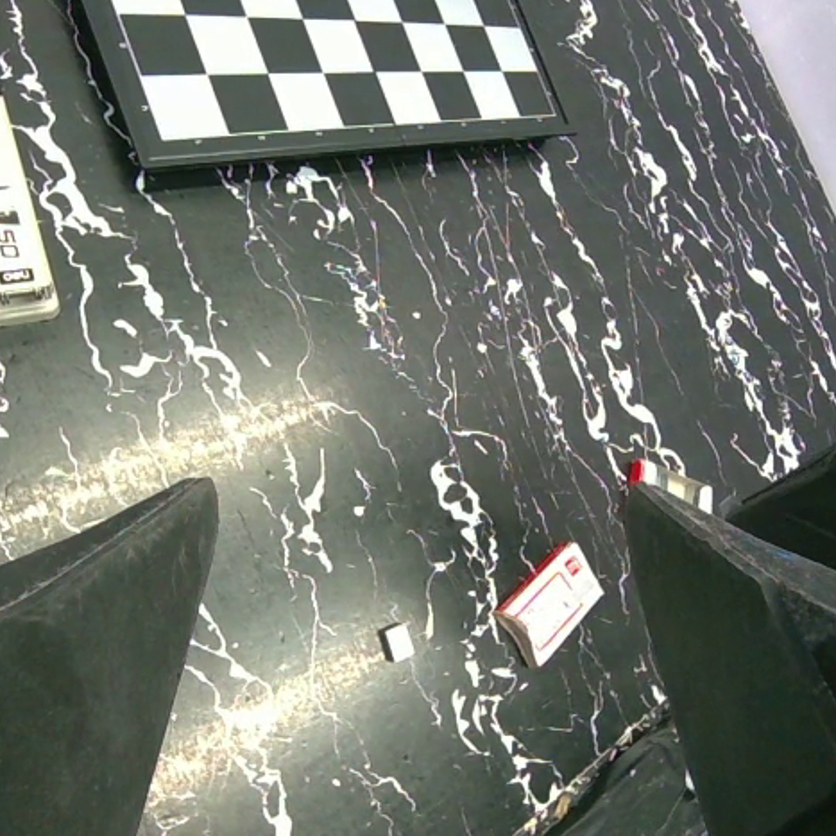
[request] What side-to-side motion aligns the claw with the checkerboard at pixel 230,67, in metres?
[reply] Around 0.108 metres to the left.
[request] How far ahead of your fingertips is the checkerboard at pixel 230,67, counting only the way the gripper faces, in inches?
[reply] Roughly 12.1 inches ahead of the tips.
